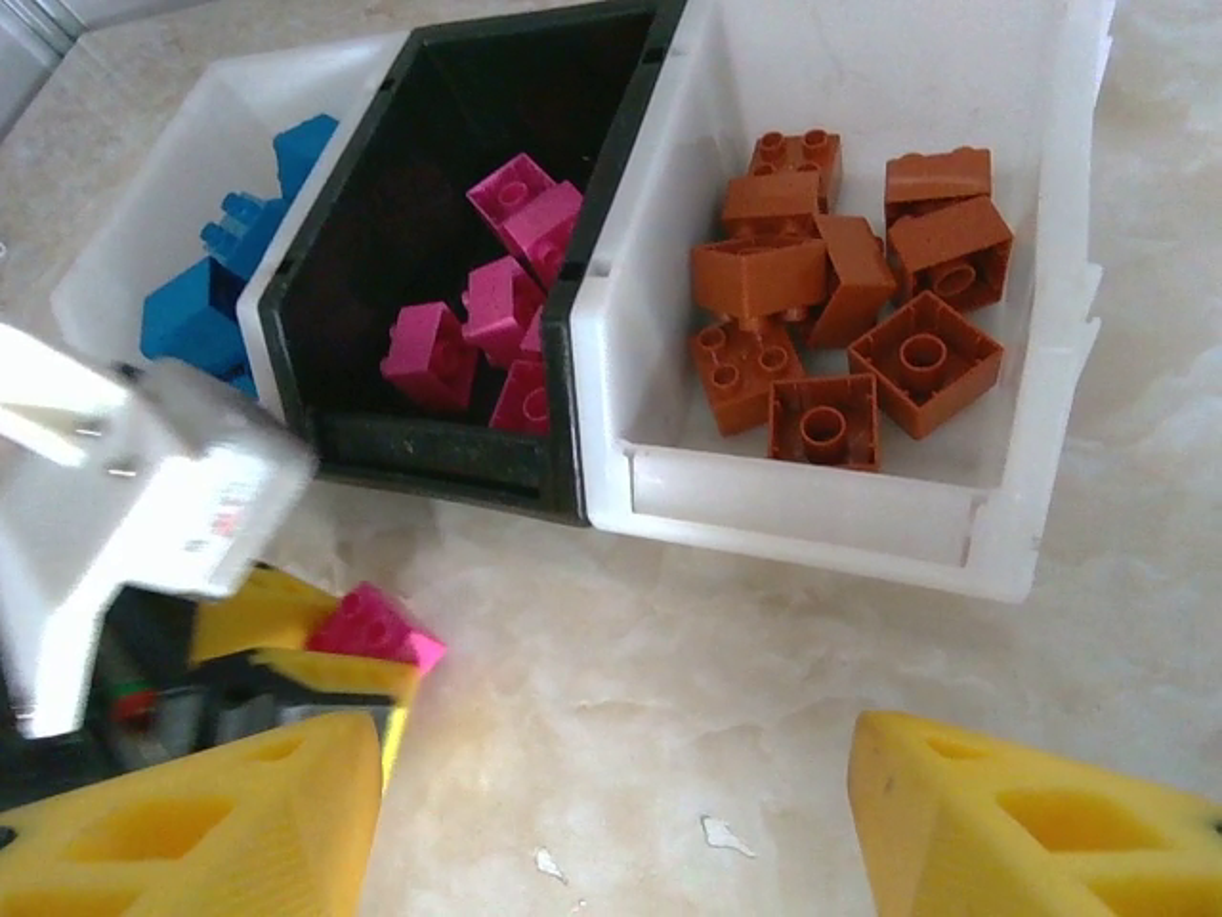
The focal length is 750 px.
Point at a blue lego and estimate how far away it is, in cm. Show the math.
Position in the image: (239, 239)
Edge pixels: (221, 262), (257, 199)
Apparent span = √((257 - 221)² + (262 - 199)²) = 73 px
Actual span ≈ 3.0 cm
Depth = focal length · actual span / apparent span = 750 · 3.0 / 73 = 30.8 cm
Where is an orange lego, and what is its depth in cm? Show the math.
Position in the image: (930, 362)
Edge pixels: (879, 399), (973, 326)
Apparent span = √((973 - 879)² + (399 - 326)²) = 119 px
Actual span ≈ 3.4 cm
Depth = focal length · actual span / apparent span = 750 · 3.4 / 119 = 21.4 cm
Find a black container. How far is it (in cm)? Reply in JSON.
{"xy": [554, 86], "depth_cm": 29.5}
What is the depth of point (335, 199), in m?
0.266
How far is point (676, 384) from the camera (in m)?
0.253
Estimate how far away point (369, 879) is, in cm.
23.3
